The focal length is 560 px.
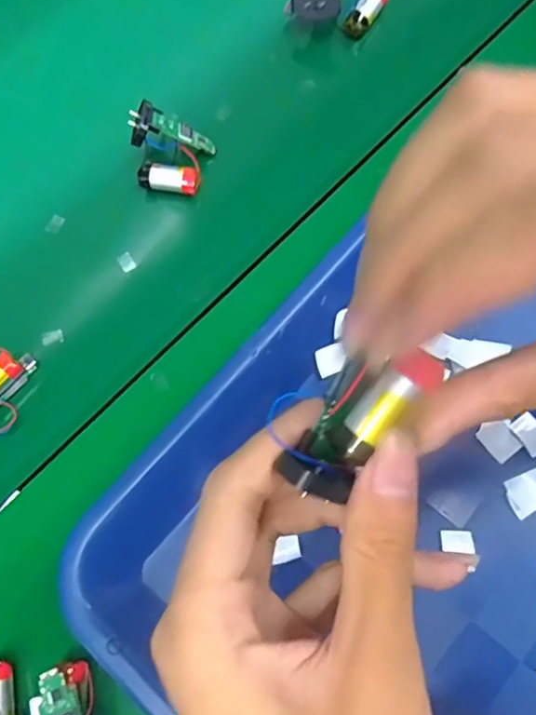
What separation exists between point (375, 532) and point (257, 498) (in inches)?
1.32

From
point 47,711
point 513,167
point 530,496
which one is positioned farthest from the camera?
point 530,496

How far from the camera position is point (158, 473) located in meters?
0.302

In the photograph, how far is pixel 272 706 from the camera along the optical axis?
13.0cm

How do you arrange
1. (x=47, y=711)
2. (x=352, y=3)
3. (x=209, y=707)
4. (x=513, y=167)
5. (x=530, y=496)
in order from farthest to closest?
(x=352, y=3) > (x=530, y=496) > (x=47, y=711) > (x=209, y=707) > (x=513, y=167)

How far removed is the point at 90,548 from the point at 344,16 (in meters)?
0.370

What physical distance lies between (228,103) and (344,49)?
96 millimetres

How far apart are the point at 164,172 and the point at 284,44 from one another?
0.484 feet

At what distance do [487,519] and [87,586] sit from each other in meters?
0.194

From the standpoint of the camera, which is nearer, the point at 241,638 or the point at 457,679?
the point at 241,638

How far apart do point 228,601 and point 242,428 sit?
0.195 m

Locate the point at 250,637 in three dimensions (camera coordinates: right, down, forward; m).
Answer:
(-0.004, 0.070, 0.137)

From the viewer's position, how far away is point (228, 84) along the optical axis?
400mm

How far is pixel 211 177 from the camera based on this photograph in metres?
0.387

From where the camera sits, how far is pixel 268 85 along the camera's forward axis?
0.396 m

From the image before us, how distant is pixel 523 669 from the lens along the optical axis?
0.252 metres

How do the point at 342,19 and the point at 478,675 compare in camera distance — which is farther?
the point at 342,19

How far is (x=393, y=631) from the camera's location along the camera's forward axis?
0.138 metres

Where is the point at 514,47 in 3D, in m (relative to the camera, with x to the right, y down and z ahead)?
(0.165, -0.208, 0.386)

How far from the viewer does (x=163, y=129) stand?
0.352 meters

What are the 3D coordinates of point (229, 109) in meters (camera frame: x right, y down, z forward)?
(-0.026, -0.168, 0.387)

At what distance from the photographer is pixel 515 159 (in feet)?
0.358

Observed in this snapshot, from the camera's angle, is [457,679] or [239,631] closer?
[239,631]
